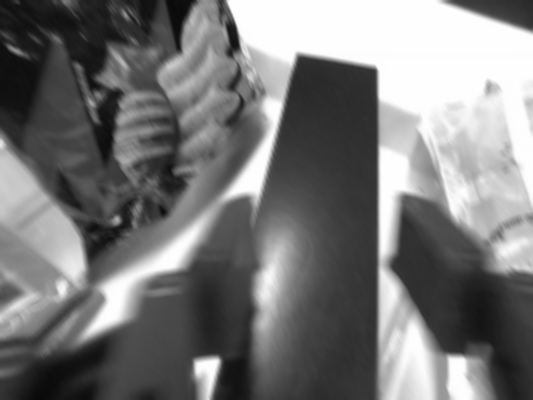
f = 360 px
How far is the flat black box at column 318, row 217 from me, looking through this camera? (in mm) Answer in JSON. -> {"value_mm": 92}
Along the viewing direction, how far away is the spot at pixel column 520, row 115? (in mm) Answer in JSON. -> {"value_mm": 158}
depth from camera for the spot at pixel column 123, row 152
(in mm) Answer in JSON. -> {"value_mm": 151}
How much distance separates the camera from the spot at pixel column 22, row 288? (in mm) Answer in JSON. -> {"value_mm": 151}
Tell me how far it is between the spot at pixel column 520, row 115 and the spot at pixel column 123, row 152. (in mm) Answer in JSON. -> {"value_mm": 177}
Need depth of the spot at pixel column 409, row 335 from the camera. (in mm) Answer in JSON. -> {"value_mm": 170}
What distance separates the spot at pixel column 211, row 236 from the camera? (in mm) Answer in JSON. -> {"value_mm": 82}
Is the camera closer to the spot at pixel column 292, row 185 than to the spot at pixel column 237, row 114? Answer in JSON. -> {"value": true}
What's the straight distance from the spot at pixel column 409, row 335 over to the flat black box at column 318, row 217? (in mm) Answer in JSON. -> {"value_mm": 113}
